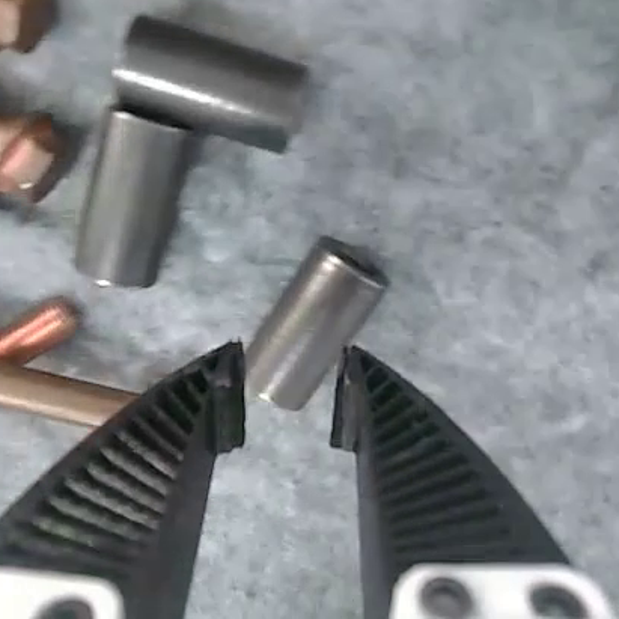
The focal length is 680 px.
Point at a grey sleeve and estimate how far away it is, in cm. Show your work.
Location: (315, 324)
Endpoints: (262, 398), (361, 251)
Apparent size = sqrt((361 - 262)^2 + (398 - 251)^2) = 177 px
Physical size: about 3.9 cm
Depth = focal length * physical size / apparent size = 680 * 3.9 / 177 = 15.0 cm
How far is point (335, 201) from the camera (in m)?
0.146
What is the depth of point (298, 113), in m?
0.141
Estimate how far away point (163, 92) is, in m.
0.129
